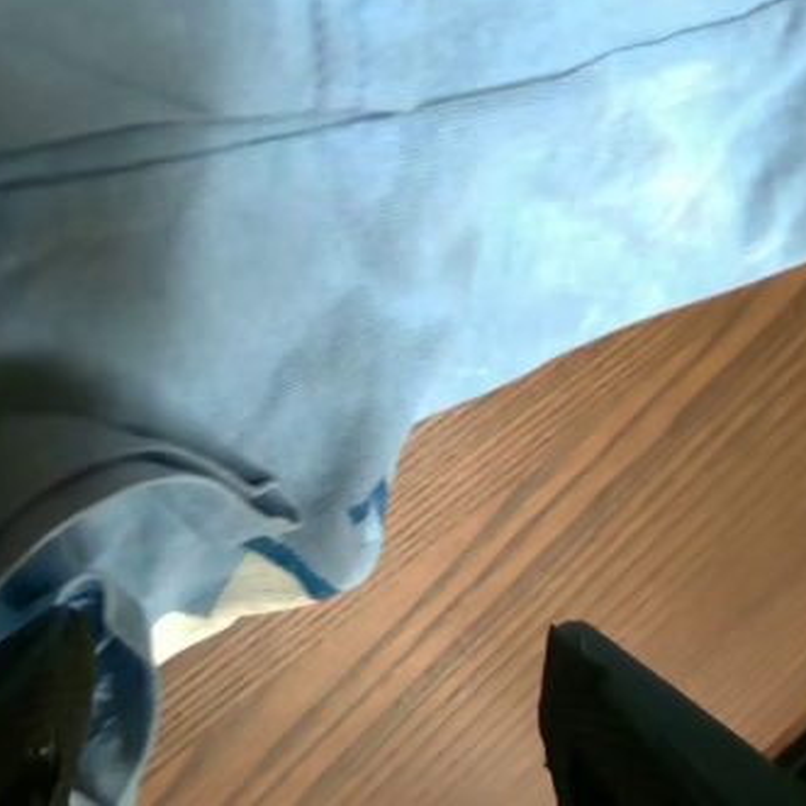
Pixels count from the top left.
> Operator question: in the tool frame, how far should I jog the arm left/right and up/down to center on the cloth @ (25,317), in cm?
left 4.9 / up 2.2
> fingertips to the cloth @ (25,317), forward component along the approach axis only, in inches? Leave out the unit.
2.0
